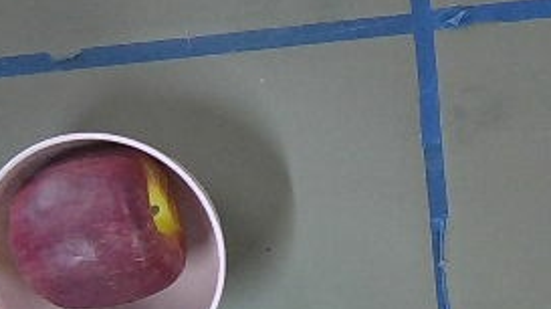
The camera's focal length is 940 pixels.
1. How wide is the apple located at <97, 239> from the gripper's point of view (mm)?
roughly 78 mm
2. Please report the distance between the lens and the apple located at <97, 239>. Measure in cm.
roughly 43 cm
